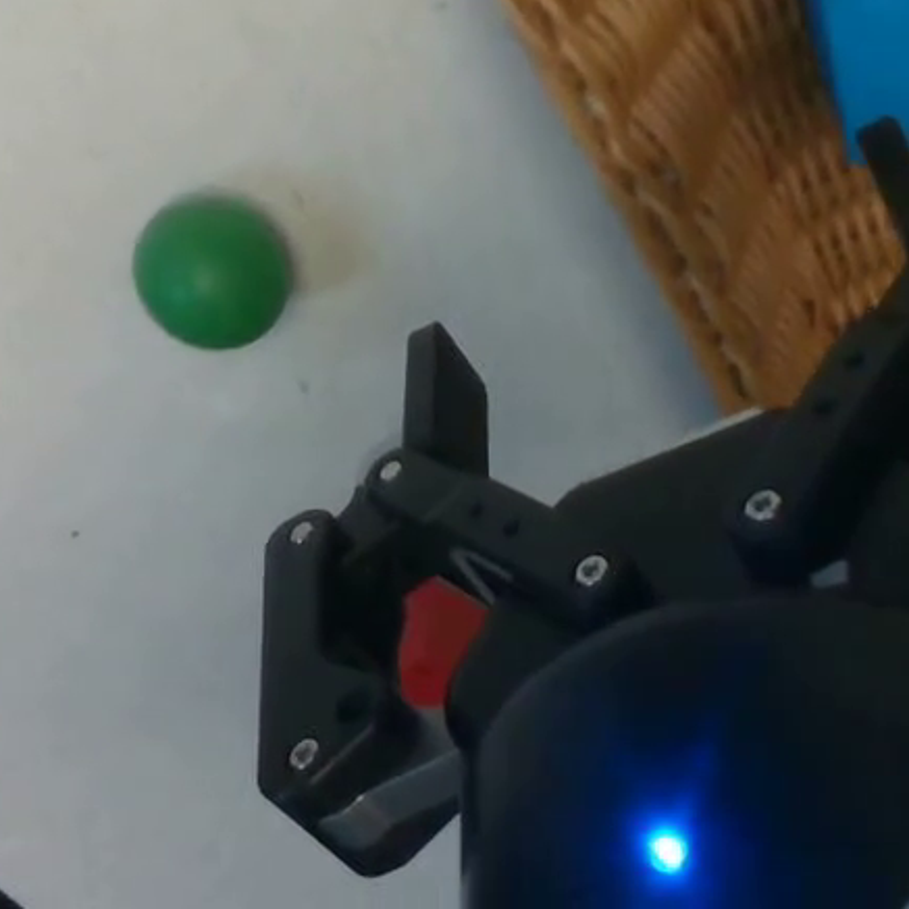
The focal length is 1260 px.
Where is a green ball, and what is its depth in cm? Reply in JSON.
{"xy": [213, 275], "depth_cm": 34.6}
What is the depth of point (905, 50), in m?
0.266
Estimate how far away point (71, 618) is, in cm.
48.8
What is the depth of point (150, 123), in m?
0.359
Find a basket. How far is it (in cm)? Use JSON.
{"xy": [660, 23], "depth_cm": 30.8}
